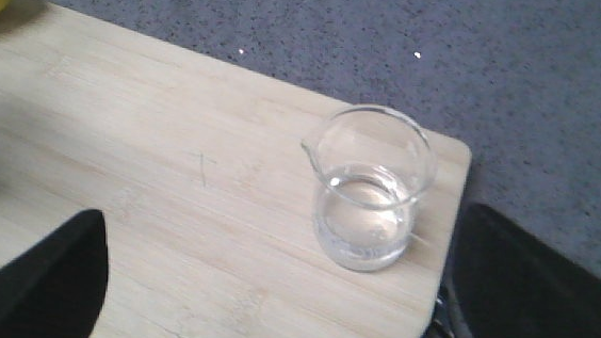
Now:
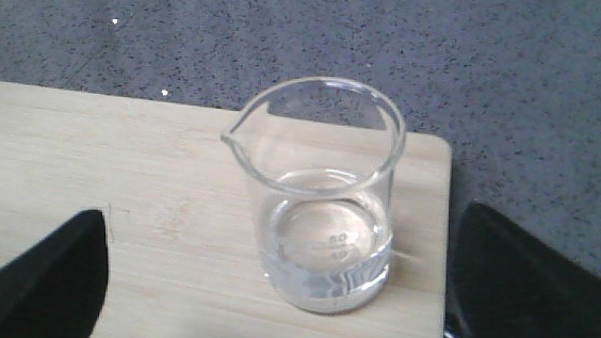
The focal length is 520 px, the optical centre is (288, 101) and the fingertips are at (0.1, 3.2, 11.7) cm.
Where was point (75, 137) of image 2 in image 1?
[172, 88]
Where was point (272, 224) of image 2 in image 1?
[324, 200]
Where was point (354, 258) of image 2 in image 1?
[381, 241]
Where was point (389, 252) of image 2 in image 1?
[407, 235]
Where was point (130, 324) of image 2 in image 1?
[216, 250]
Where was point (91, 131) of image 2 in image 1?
[185, 85]
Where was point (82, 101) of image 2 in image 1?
[178, 55]
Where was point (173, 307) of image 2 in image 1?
[246, 243]
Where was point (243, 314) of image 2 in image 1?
[295, 258]
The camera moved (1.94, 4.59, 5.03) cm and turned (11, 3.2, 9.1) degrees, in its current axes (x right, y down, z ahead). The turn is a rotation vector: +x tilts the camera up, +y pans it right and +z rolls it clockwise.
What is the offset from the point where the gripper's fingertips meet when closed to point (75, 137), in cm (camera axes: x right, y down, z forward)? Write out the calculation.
Match in image 1: (172, 88)
Lens distortion: small
Without the rotation = (172, 88) rotated by (-11, -3.2, -9.1) degrees = (146, 210)
Shift in y = 210 - 137 = 73 px
Pixels from centre = 210 - 101 = 109 px
Depth = (focal length * move down - pixels from centre * move ahead) / shift = (520 * 4.59 - 109 * 5.03) / 73 = (2386.8 - 548.27) / 73 = 1838.53 / 73 = 25.2 cm
Right of the camera = (x - centre x) * depth / focal length = (75 - 288) * 25.2 / 520 = -10.3 cm
Down from the camera = (y - centre y) * depth / focal length = (137 - 101) * 25.2 / 520 = 1.7 cm
From the fingertips = (right, down, depth) - fingertips = (-10.3, 1.7, 25.2) - (0.1, 3.2, 11.7) = (-10.4, -1.5, 13.5) cm
Is that point where the fingertips would close? no
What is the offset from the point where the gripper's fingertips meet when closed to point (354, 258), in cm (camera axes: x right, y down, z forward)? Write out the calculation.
Match in image 1: (381, 241)
Lens distortion: small
Without the rotation = (381, 241) rotated by (-11, -3.2, -9.1) degrees = (387, 337)
Shift in y = 337 - 258 = 79 px
Pixels from centre = 337 - 101 = 236 px
Depth = (focal length * move down - pixels from centre * move ahead) / shift = (520 * 4.59 - 236 * 5.03) / 79 = (2386.8 - 1187.08) / 79 = 1199.72 / 79 = 15.2 cm
Right of the camera = (x - centre x) * depth / focal length = (354 - 288) * 15.2 / 520 = 1.9 cm
Down from the camera = (y - centre y) * depth / focal length = (258 - 101) * 15.2 / 520 = 4.6 cm
From the fingertips = (right, down, depth) - fingertips = (1.9, 4.6, 15.2) - (0.1, 3.2, 11.7) = (1.8, 1.4, 3.5) cm
Is that point where the fingertips would close? no
